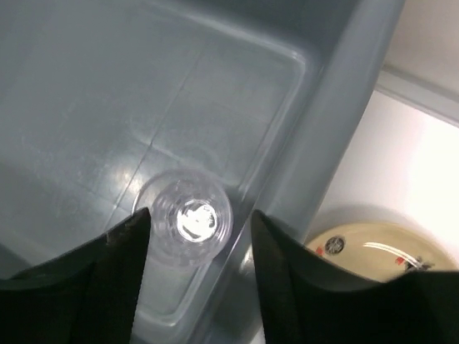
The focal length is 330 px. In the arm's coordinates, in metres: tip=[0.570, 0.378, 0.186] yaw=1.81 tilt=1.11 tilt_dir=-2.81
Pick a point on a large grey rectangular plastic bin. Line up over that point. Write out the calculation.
Large grey rectangular plastic bin: pixel (85, 85)
Where the gripper would land: (235, 233)
Gap right in the image ≈ -0.164 m
Gap up in the image ≈ 0.159 m
Image right, in the arm's axes = (cos(yaw), sin(yaw)) = (cos(1.81), sin(1.81)) = (-0.237, 0.972)
Image up, in the arm's axes = (-sin(yaw), cos(yaw)) = (-0.972, -0.237)
Move = gap right × image right + gap up × image up = -0.164 × (-0.237, 0.972) + 0.159 × (-0.972, -0.237) = (-0.116, -0.197) m
New position = tip + move = (0.570, 0.378) + (-0.116, -0.197) = (0.454, 0.181) m
Distance to move = √((-0.116)² + (-0.197)²) = 0.229 m
Lined up to begin with (within 0.02 m)? 0.229 ≥ 0.02, so no
